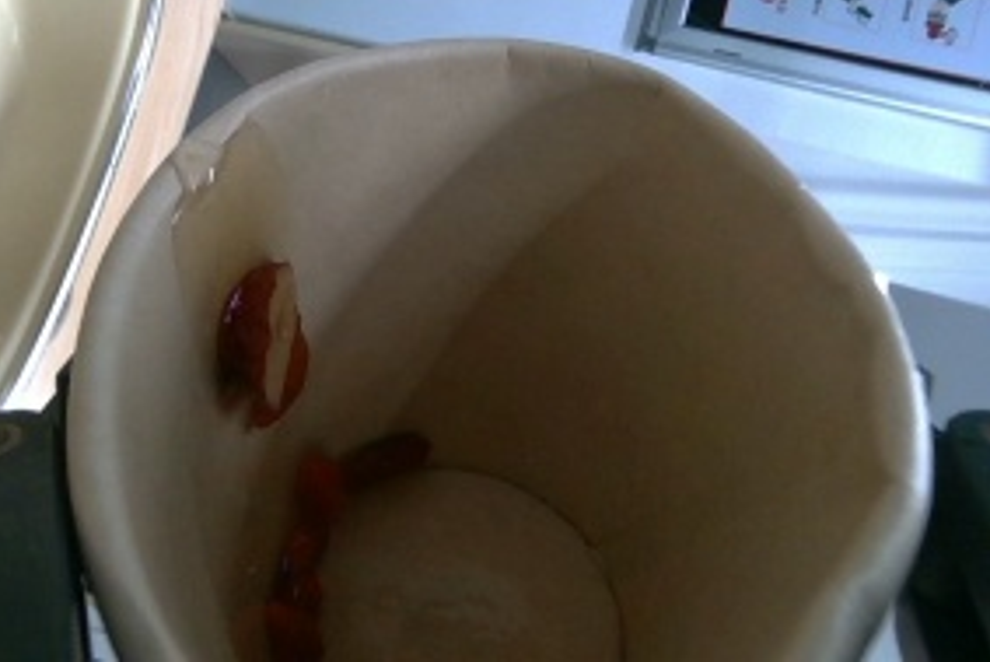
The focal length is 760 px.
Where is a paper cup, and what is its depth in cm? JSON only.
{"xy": [491, 348], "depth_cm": 13.3}
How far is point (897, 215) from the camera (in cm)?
157.2
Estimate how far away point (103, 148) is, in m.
0.152
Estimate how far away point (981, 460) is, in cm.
6.2
